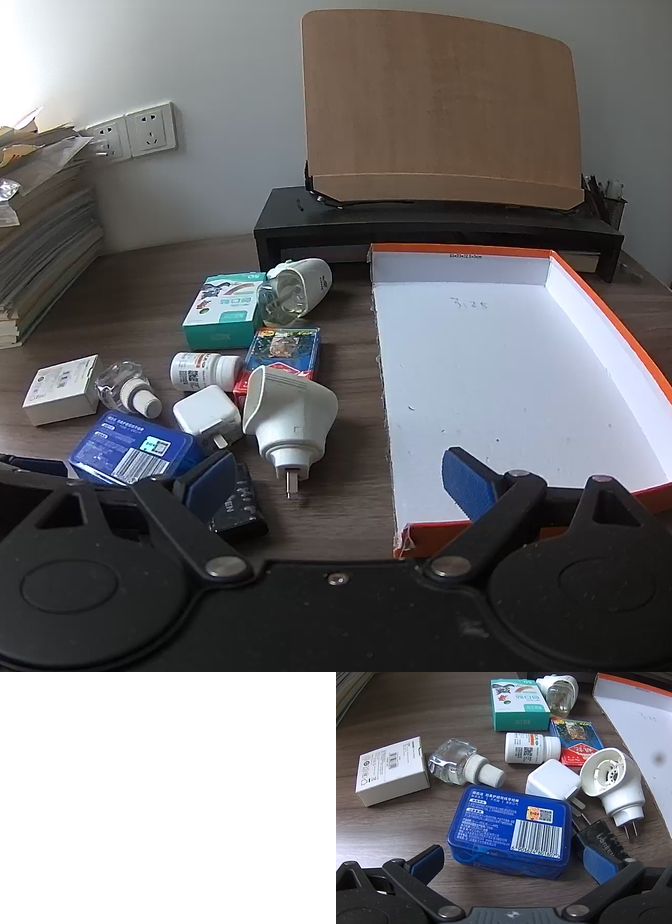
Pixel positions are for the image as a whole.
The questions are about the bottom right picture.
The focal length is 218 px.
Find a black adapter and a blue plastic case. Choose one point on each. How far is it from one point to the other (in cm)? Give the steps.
Black adapter: at (603, 839), depth ≈ 16.9 cm
Blue plastic case: at (511, 828), depth ≈ 15.4 cm
Gap in the image plane ≈ 7.8 cm
Depth gap = 16.9 - 15.4 = 1.5 cm
Total distance = sqrt(gap in the image plane^2 + depth gap^2) = sqrt(7.8^2 + 1.5^2) = 7.9 cm
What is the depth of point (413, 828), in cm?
18.6
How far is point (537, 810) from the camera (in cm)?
16.4
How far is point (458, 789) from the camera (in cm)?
21.5
